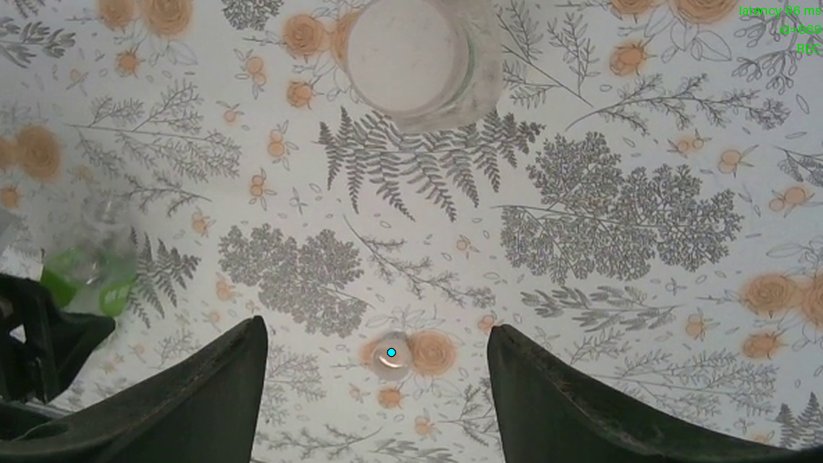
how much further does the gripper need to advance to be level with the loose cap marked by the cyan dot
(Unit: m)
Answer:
Something like 0.144m.
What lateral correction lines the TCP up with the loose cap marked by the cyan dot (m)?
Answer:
I'd say 0.007m right.
